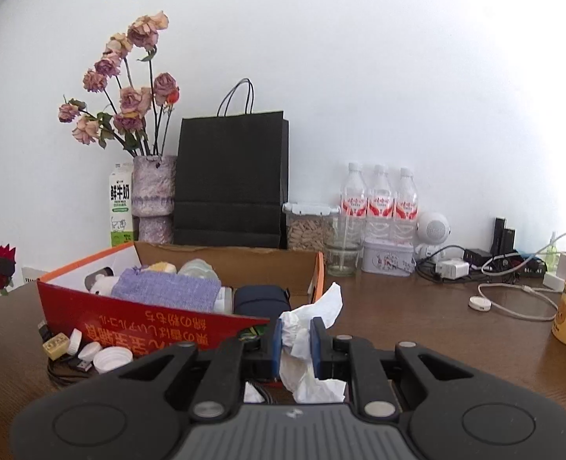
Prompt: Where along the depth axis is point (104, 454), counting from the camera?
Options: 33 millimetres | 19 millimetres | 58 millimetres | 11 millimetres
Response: 33 millimetres

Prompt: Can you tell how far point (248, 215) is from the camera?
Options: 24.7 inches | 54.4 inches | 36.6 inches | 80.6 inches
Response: 24.7 inches

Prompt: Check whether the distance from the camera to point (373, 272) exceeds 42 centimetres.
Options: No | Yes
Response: Yes

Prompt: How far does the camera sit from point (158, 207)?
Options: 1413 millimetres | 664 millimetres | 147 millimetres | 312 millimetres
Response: 664 millimetres

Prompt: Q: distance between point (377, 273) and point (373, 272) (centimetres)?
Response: 0.9 centimetres

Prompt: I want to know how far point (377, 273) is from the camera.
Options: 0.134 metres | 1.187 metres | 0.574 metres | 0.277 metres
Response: 0.574 metres

